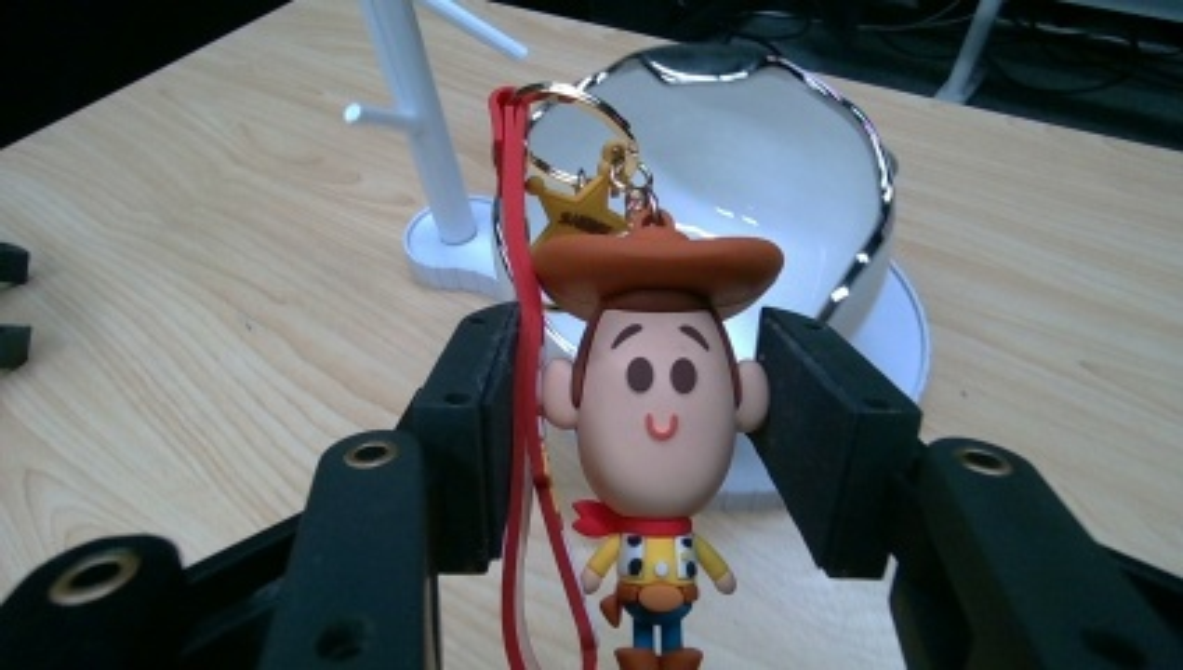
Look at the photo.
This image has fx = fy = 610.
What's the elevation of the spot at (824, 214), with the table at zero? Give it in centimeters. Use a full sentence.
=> Measured up from the table, the spot at (824, 214) is at 6.4 cm.
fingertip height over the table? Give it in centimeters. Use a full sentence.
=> To bring its tips level with the table, the hand must descend 12.8 cm.
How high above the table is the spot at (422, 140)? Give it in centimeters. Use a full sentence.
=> The spot at (422, 140) is 7.4 cm above the table.
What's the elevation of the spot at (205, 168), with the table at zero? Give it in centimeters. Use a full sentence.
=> Relative to the table, the height of the spot at (205, 168) is 0.0 cm.
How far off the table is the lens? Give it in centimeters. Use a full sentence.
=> The camera is 21.9 cm above the table.
